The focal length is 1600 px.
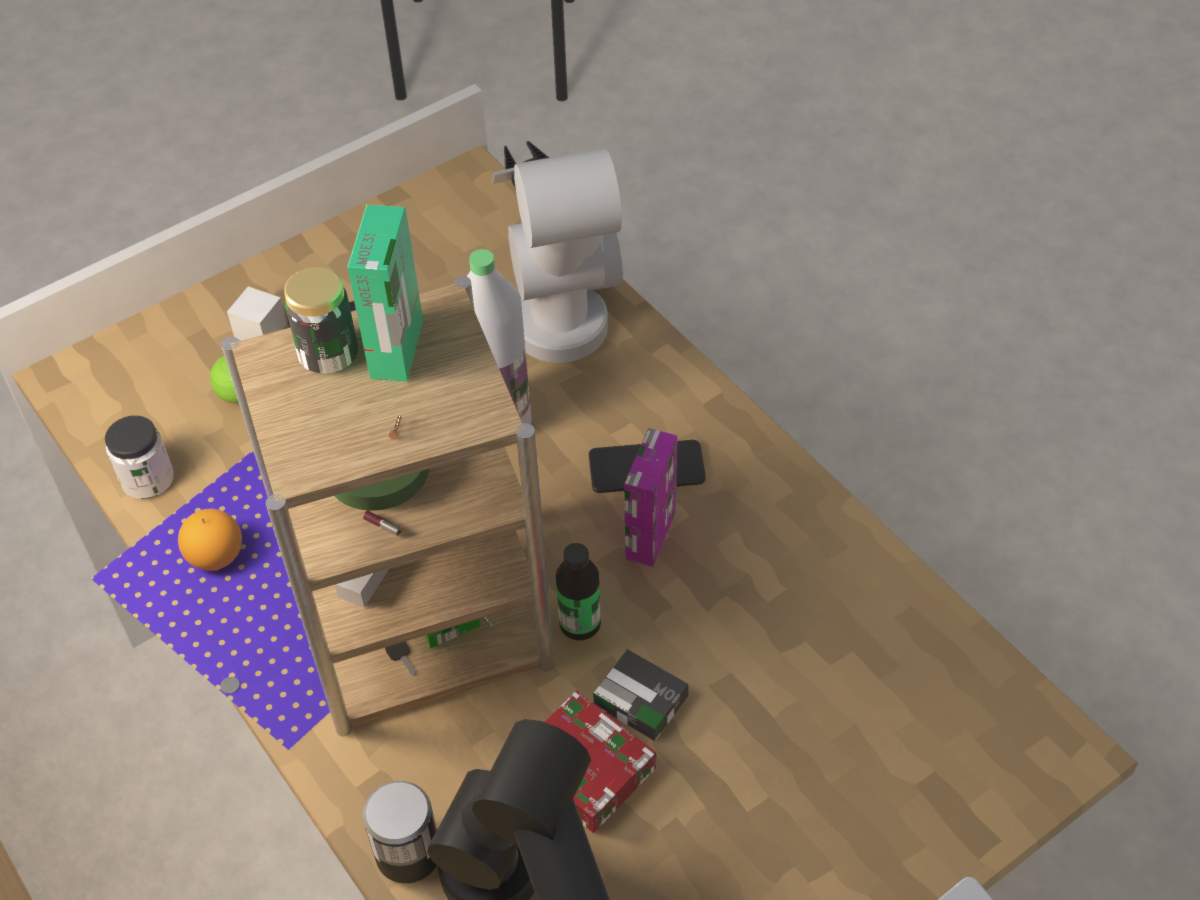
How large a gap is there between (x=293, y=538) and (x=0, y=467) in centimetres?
173.5

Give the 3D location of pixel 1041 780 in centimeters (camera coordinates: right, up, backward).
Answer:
(50.9, -38.1, -184.3)

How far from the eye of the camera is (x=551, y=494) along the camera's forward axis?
2.12 meters

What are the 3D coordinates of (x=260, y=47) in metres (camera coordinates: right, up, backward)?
(-0.828, 0.982, -3.901)

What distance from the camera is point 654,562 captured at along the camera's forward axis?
6.687 ft

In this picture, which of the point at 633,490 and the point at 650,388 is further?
the point at 650,388

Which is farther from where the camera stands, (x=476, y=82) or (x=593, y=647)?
(x=476, y=82)

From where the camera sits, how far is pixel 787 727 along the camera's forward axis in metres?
1.89

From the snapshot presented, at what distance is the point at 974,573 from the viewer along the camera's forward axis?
2.90m

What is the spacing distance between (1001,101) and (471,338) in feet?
7.87

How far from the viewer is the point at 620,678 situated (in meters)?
1.91

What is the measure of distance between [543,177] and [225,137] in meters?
1.99

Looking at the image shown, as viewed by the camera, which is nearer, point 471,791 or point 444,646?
point 471,791

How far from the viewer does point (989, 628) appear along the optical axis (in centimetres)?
197.2

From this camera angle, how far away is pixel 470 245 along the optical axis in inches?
95.02

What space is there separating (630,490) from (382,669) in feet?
1.21

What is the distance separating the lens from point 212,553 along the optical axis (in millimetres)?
2003
